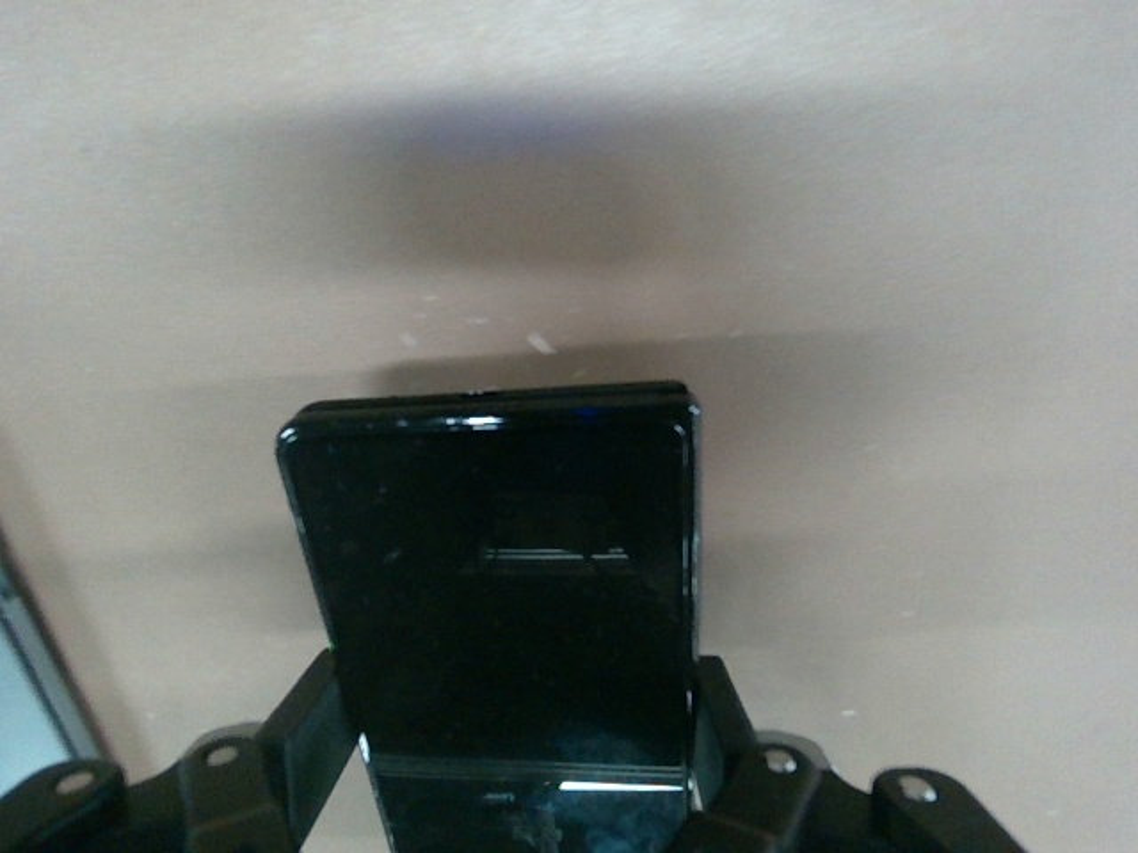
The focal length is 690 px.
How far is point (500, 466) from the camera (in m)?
0.114
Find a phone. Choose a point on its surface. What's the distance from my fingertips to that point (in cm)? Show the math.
Where the fingertips would meet: pixel (528, 679), depth ≈ 16.4 cm
Phone: pixel (500, 541), depth ≈ 12.0 cm
Ahead = object depth - fingertip depth = 12.0 - 16.4 = -4.4 cm
Right of the fingertips ≈ -0.2 cm
Down from the fingertips ≈ -4.0 cm
Total distance = √(ahead² + right² + down²) = √((-4.4)² + (-0.2)² + (-4.0)²) = 5.9 cm
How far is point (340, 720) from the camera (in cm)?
14.0
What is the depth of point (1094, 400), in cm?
15.0
